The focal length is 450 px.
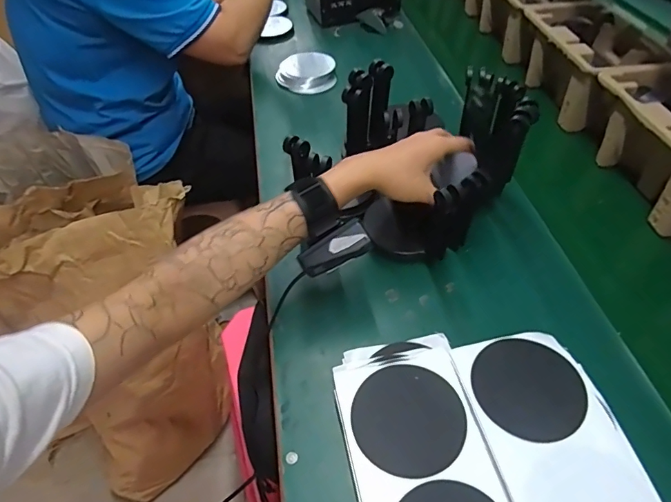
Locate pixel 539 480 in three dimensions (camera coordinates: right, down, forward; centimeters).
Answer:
(16.1, 18.2, 35.5)

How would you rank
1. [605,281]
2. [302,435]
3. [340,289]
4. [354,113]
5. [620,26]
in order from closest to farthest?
[302,435] < [340,289] < [354,113] < [605,281] < [620,26]

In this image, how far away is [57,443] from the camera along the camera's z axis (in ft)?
3.599

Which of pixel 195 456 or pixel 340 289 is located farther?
pixel 195 456

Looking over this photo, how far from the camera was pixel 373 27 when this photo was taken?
0.968 m

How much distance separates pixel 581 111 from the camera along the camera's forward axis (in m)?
0.672

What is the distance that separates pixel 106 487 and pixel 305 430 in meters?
0.868

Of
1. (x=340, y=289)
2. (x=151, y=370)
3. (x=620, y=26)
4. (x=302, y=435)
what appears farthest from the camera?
(x=151, y=370)

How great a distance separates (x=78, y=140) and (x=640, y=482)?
3.187 feet

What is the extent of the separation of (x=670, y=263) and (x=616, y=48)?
1.233 feet

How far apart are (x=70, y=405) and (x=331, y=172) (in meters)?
0.290

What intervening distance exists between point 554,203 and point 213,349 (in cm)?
74.4

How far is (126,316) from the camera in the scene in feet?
1.109

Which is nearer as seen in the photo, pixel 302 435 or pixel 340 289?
pixel 302 435

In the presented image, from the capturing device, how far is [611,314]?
589 mm

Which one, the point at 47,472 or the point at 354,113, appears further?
the point at 47,472

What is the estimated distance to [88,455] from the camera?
3.395 ft

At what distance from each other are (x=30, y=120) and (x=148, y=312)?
3.274 ft

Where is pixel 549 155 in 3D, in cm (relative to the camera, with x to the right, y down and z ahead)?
(34.5, -15.4, 72.4)

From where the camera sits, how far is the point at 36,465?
100.8 cm

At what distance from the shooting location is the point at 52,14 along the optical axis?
0.716 meters

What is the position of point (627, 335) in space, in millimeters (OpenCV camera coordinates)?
(368, 106, 565)

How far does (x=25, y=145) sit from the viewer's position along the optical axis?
851 mm
